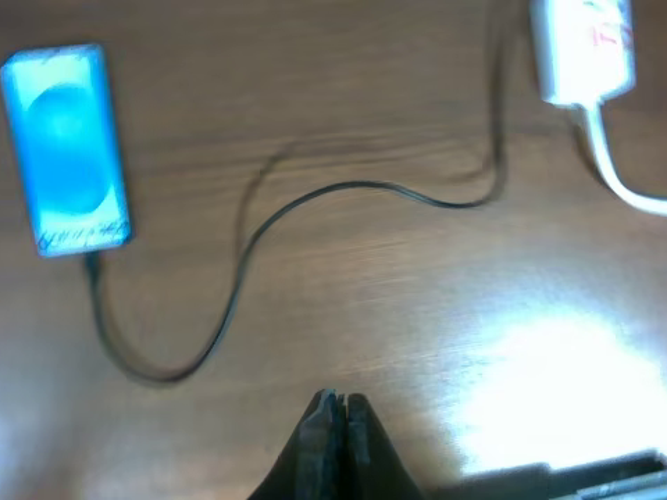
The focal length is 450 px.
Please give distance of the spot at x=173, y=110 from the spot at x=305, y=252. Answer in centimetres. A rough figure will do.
16cm

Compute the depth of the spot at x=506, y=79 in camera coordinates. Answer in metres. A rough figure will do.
0.39m

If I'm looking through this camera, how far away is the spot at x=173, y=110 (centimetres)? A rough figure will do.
38cm

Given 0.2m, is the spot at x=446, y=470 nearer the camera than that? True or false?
False

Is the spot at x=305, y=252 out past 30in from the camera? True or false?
False

